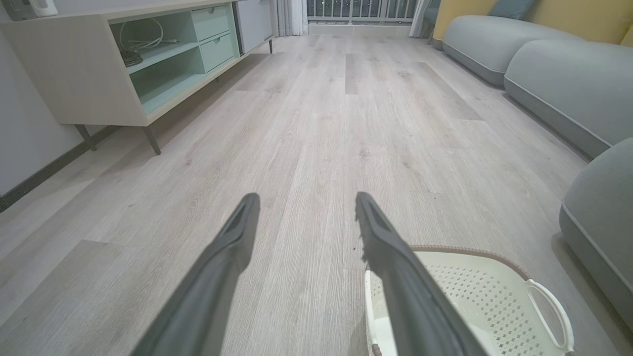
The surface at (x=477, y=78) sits 73.5 in from the camera.
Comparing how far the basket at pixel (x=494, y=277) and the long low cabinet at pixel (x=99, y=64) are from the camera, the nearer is the basket.
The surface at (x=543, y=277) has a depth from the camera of 22.9 in.
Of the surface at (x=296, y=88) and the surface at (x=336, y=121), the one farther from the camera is the surface at (x=296, y=88).
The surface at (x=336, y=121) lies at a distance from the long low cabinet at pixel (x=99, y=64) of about 38.5 in.
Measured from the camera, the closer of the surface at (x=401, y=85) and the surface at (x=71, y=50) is the surface at (x=71, y=50).
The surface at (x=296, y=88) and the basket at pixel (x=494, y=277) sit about 61.4 in from each other.
